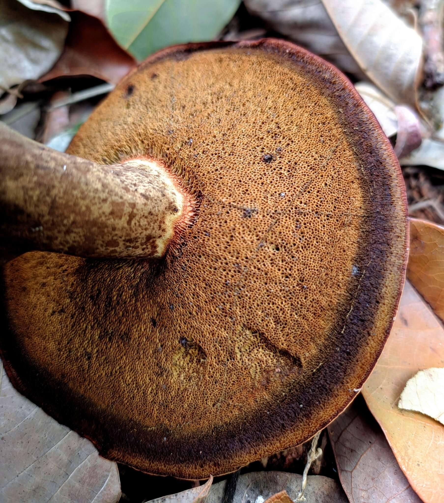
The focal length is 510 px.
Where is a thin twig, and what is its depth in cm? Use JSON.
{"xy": [82, 95], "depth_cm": 14.2}
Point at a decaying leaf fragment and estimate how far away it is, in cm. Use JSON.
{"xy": [90, 52], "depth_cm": 13.8}
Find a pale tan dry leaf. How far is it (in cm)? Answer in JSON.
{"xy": [379, 106], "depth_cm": 13.0}
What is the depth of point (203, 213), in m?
0.094
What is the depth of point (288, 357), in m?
0.093
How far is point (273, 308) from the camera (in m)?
0.092
